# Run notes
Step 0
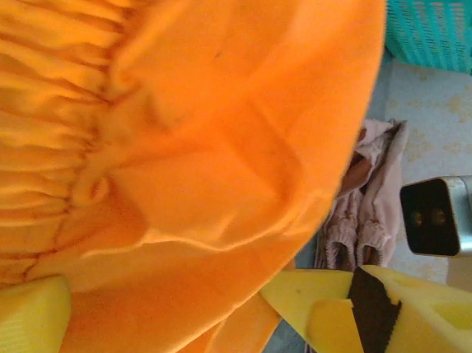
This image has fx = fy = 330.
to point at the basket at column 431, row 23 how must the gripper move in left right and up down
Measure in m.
right: 0.207 m; up: 0.059 m
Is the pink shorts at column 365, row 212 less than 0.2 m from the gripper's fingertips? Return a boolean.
false
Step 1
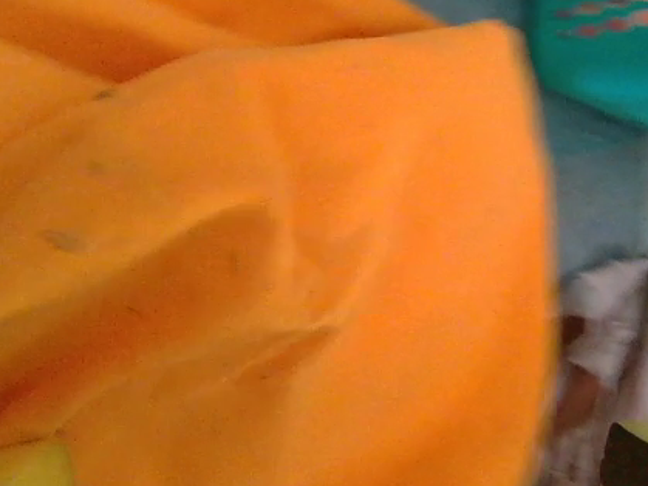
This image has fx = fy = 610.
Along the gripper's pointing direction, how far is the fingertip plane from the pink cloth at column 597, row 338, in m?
0.210 m
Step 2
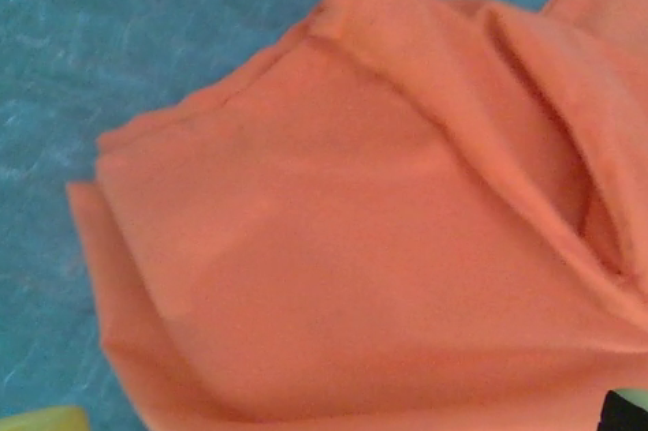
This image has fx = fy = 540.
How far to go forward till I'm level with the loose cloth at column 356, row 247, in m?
0.153 m
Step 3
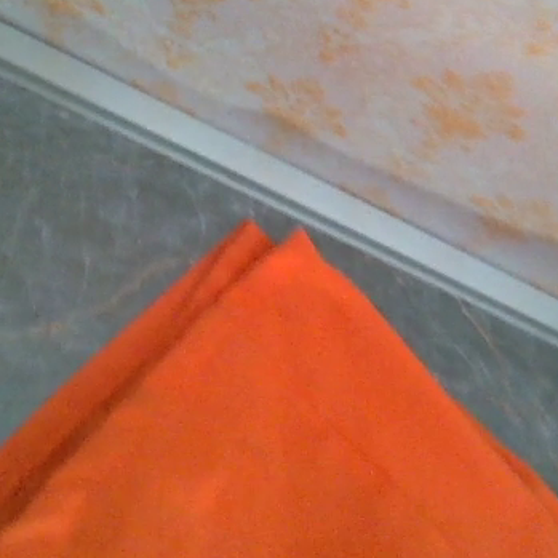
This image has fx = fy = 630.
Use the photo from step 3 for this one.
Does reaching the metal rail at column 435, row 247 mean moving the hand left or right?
right
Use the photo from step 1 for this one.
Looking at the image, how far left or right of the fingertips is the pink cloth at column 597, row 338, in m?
right: 0.146 m
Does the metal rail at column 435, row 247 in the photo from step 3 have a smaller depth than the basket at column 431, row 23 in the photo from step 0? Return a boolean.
false
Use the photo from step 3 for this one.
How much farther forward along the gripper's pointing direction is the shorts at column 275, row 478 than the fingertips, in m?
0.170 m
